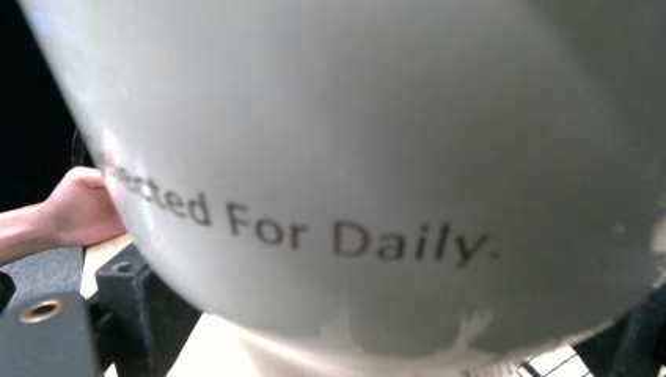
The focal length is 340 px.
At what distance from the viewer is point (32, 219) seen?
1.132 ft

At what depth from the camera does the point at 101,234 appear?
1.265ft

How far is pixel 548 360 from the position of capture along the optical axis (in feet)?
0.86

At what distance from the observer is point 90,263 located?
36.6 cm

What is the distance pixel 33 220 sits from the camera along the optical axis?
0.34 meters

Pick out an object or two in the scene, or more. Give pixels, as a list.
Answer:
- tumbler (377,172)

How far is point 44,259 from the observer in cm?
123.9

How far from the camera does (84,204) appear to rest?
1.155 feet
